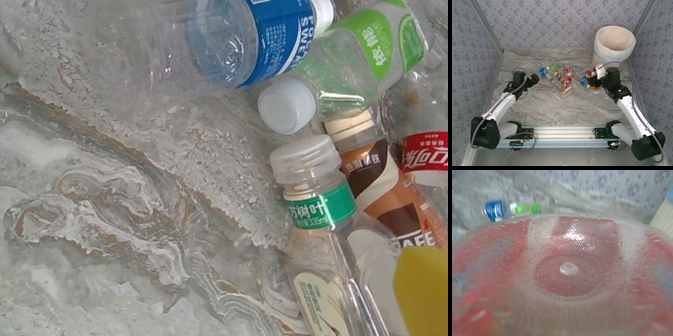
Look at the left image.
<question>To get the tool pointing straight at the blue-labelled bottle at (255, 30), which way do I go and by how much?
A: 31 millimeters to the right, then 23 millimeters up
B: 31 millimeters to the left, then 23 millimeters up
C: 31 millimeters to the right, then 23 millimeters down
D: 31 millimeters to the left, then 23 millimeters down</question>
<answer>A</answer>
<question>How far is the green-labelled bottle at (363, 53) displaced sideways from the gripper fingers?
A: 108 millimeters to the right
B: 108 millimeters to the left</question>
<answer>A</answer>
<question>Give the along-axis distance from the fingertip plane to the blue-labelled bottle at (255, 30).
A: 75 millimeters
B: 41 millimeters
C: 136 millimeters
D: 23 millimeters</question>
<answer>C</answer>
<question>Forward gap along the gripper's pointing direction between gripper tips and the green-labelled bottle at (363, 53)?
A: 180 millimeters
B: 93 millimeters
C: 49 millimeters
D: 25 millimeters</question>
<answer>A</answer>
